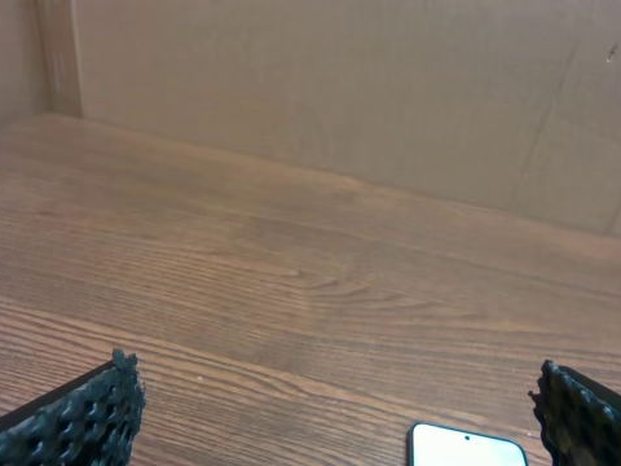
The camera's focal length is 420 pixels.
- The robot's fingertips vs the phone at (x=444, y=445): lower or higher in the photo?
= higher
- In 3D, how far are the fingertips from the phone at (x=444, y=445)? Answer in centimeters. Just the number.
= 21.0
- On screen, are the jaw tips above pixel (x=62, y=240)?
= no
